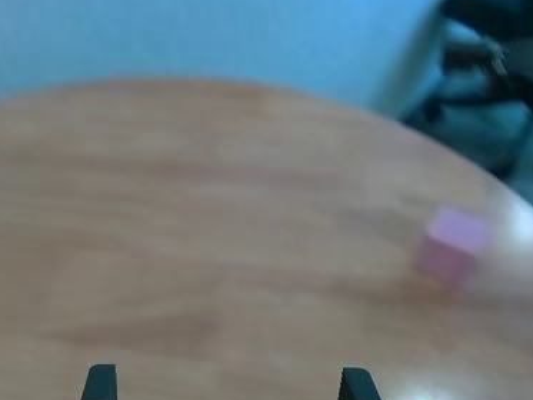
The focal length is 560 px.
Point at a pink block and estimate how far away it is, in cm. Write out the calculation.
Position in the image: (455, 239)
Endpoints: (442, 279), (463, 214)
Apparent size = √((463 - 442)² + (279 - 214)²) = 68 px
True size ≈ 4.1 cm
Depth = focal length × true size / apparent size = 560 × 4.1 / 68 = 33.8 cm
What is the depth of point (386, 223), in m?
0.38
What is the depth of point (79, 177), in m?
0.43
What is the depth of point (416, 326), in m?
0.32
